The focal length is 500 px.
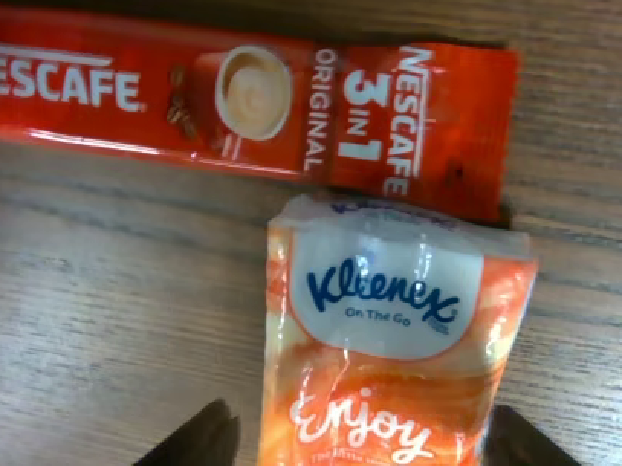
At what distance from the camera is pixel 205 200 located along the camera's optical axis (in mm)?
129

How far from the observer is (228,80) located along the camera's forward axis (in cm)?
10.8

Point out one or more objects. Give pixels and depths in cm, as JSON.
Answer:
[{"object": "Kleenex tissue pack", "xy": [401, 378], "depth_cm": 9.7}, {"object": "Nescafe sachet", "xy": [196, 87], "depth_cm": 11.0}]

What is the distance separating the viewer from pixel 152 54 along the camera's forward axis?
112mm

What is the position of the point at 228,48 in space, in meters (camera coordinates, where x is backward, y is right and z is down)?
(-0.108, -0.017, -0.039)

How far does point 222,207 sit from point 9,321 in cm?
8.0

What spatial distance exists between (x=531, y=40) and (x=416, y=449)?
0.089 meters

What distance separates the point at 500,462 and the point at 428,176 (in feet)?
0.185

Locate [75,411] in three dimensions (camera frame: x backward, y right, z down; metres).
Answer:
(-0.160, -0.073, 0.056)

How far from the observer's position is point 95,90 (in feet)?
0.381

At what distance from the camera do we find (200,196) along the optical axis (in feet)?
0.423

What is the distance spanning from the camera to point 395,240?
0.300 feet

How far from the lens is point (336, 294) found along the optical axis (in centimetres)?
9.5

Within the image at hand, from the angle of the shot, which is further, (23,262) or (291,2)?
(23,262)

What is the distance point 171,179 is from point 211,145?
22 millimetres

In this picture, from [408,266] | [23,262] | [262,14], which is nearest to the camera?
[408,266]

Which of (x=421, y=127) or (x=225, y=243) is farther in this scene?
(x=225, y=243)

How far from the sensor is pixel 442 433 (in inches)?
3.91
